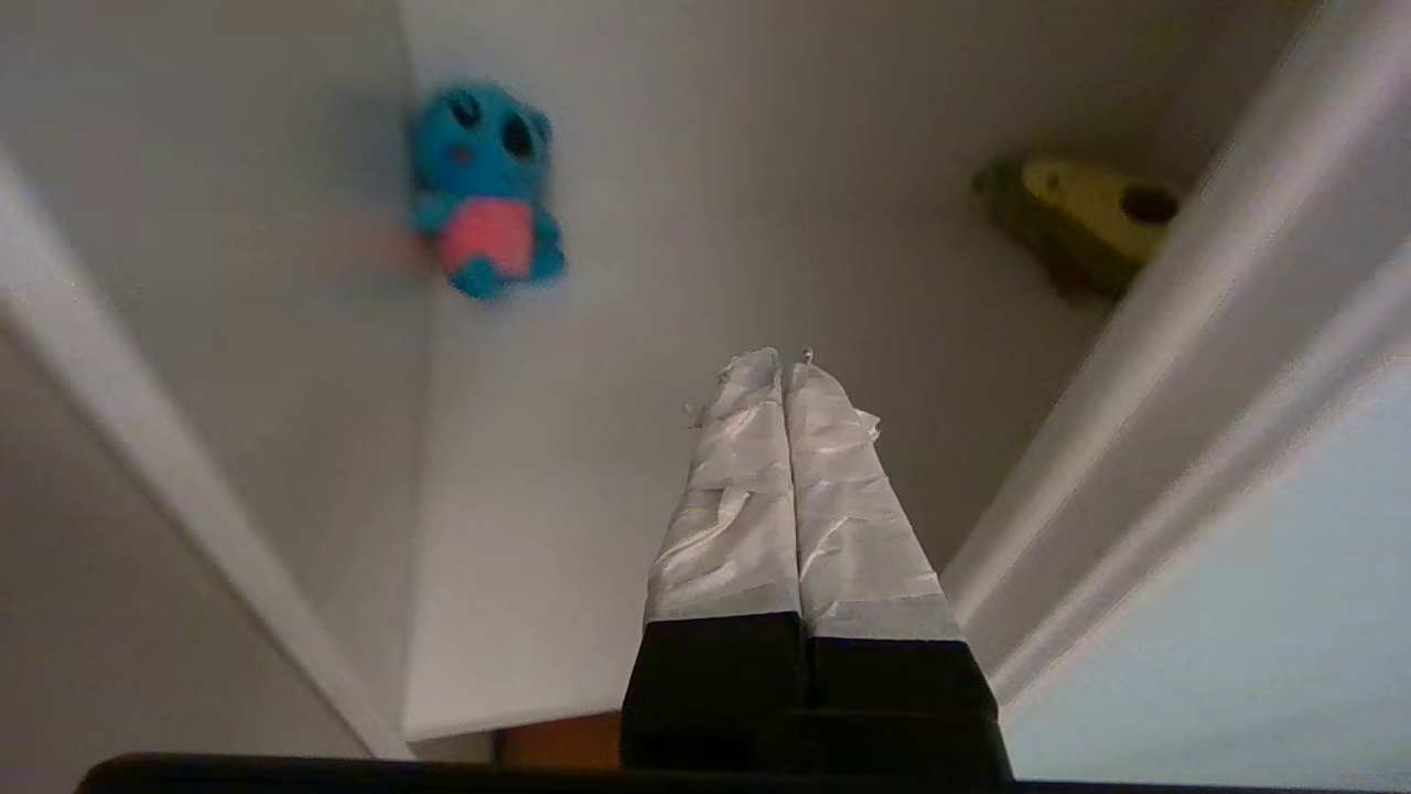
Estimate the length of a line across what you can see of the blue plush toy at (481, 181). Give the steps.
Physical size ≈ 21.1 cm
Endpoints: (471, 81), (494, 299)
Apparent size = √((494 - 471)² + (299 - 81)²) = 219 px
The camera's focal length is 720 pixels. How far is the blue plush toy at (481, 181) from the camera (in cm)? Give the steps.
Distance = focal length × physical size / apparent size = 720 × 21.1 / 219 = 69.4 cm
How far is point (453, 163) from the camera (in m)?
0.681
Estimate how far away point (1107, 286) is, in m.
0.751
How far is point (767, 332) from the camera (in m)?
0.690
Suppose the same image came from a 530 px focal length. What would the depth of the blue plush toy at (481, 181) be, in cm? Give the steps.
Distance = focal length × physical size / apparent size = 530 × 21.1 / 219 = 51.1 cm
